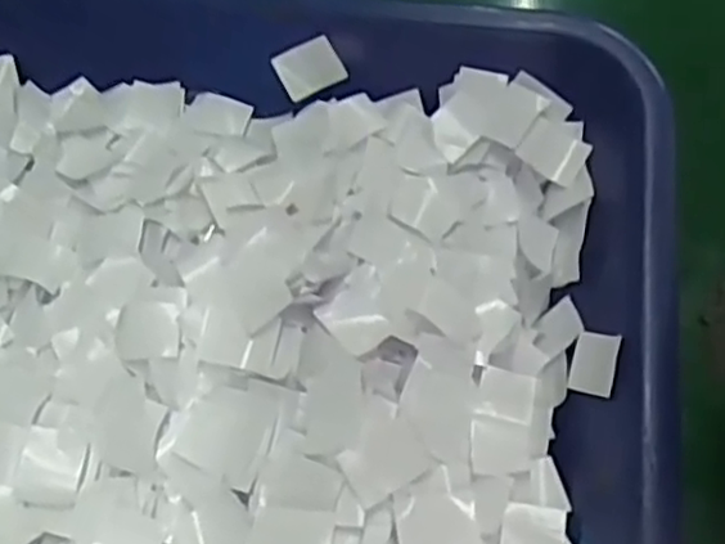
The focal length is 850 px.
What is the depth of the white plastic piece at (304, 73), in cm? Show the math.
Endpoints: (280, 83), (338, 55)
Actual span ~ 2.0 cm
Span in the image = sqrt((338 - 280)**2 + (83 - 55)**2) = 64 px
Depth = focal length * actual span / span in the image = 850 * 2.0 / 64 = 26.6 cm
